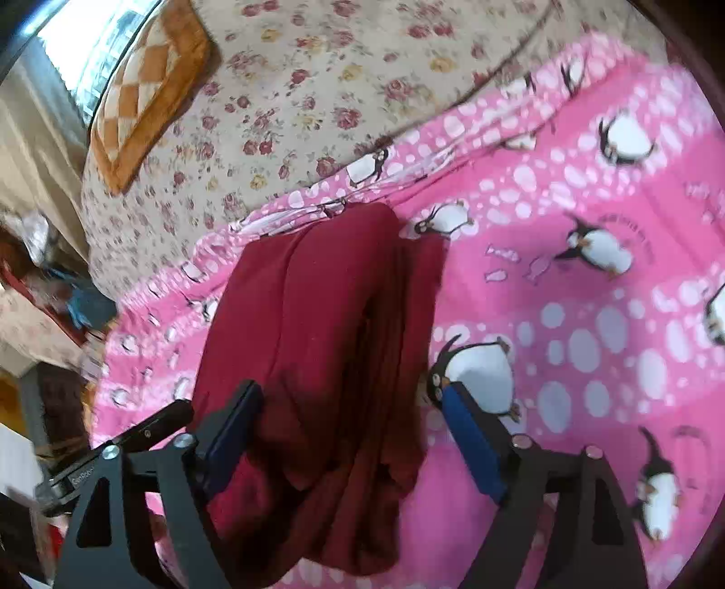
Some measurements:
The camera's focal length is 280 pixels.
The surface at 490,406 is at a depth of 11 cm.
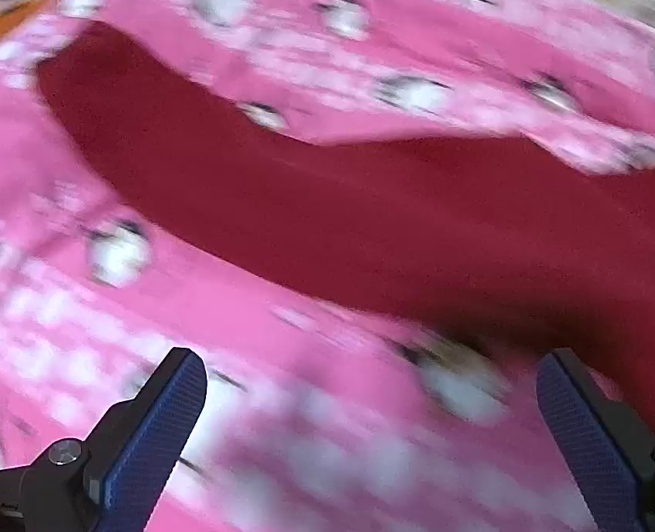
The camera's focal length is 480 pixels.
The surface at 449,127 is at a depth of 31 cm.
